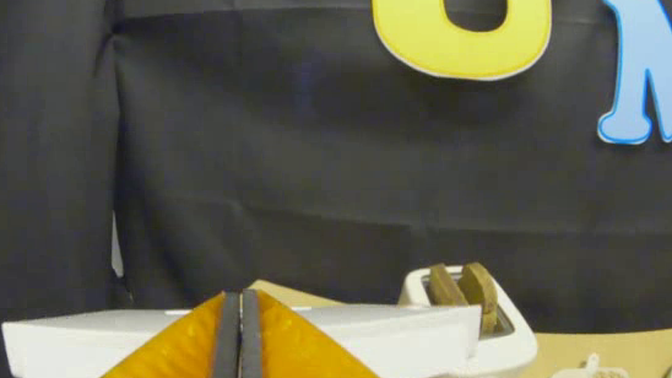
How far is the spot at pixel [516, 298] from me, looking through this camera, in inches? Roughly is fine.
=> 28 in.
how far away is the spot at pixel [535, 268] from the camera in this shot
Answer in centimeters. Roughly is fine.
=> Close to 68 cm.
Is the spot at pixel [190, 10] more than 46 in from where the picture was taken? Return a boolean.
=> False
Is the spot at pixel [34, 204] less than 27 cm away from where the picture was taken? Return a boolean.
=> False
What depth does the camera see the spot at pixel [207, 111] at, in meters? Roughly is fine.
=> Maybe 0.73 m.
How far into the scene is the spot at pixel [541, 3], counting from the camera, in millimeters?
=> About 525 mm.
